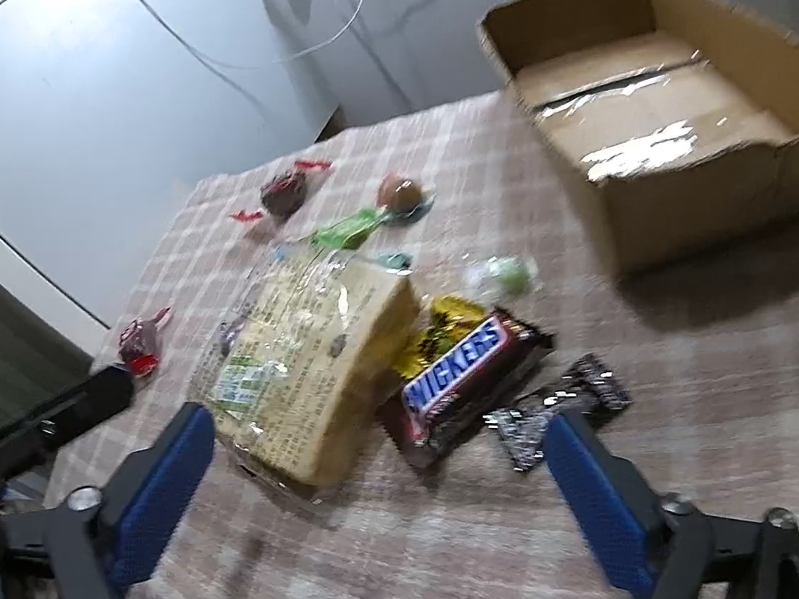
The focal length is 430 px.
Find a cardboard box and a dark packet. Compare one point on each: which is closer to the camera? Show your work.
Cardboard box: at (691, 123), depth ≈ 19.3 cm
Dark packet: at (437, 406), depth ≈ 15.7 cm
Depths: 15.7 < 19.3
Closer to the camera: dark packet
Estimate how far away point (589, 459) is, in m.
0.081
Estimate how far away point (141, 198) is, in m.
0.467
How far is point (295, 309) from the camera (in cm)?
20.2
